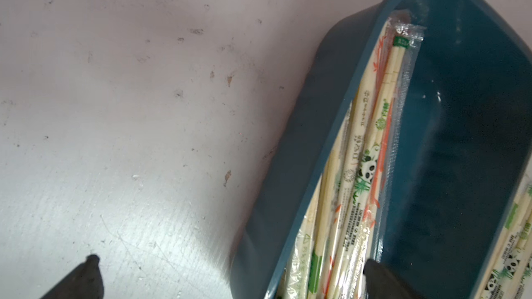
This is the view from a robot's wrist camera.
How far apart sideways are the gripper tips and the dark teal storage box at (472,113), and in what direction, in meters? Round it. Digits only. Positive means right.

+0.20

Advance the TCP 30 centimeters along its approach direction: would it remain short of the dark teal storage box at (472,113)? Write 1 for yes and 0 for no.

0

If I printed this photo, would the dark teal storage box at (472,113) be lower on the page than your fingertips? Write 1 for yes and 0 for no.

0

